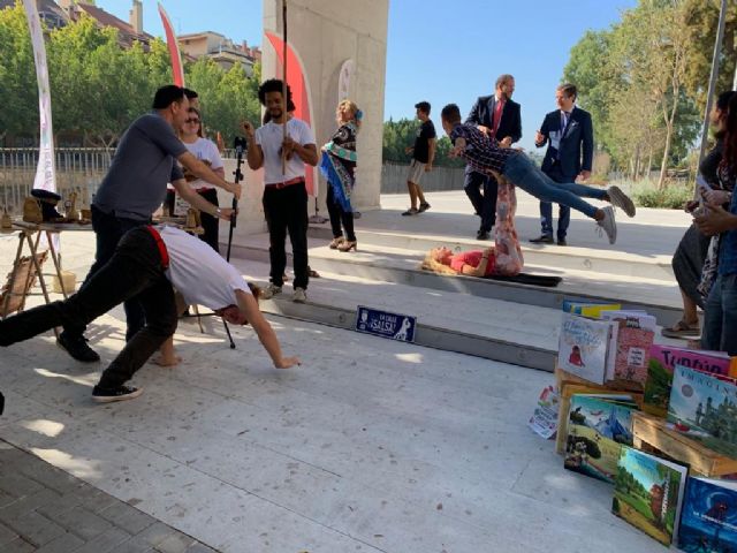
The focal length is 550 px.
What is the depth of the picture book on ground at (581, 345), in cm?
274.2
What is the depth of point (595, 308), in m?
2.859
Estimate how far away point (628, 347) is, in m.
2.654
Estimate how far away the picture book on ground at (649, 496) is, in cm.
213.1
